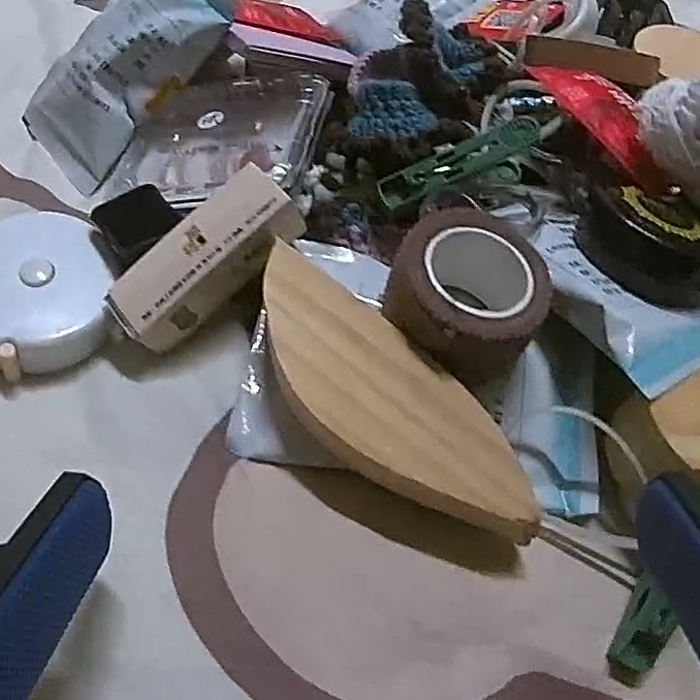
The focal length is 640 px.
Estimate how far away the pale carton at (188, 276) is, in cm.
17.3
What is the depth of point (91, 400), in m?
0.16
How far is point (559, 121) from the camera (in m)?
0.19
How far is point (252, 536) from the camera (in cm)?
14.2
